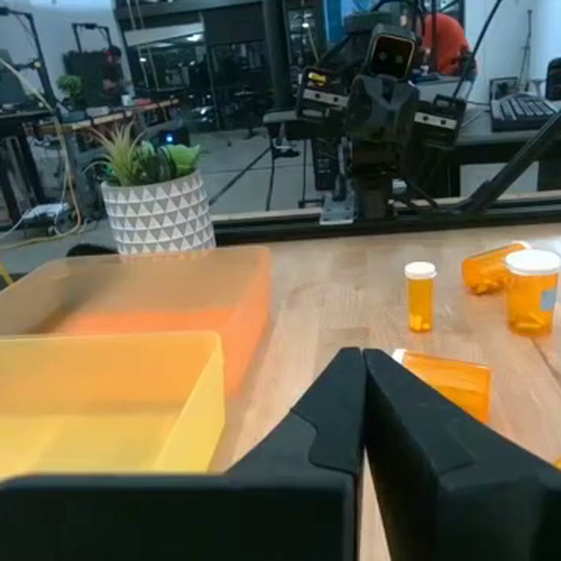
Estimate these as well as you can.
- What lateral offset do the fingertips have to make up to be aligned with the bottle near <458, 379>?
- Right by 8.3 cm.
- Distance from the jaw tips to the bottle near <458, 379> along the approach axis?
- 19.9 cm.
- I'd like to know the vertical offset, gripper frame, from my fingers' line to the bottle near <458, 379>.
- Down by 11.9 cm.
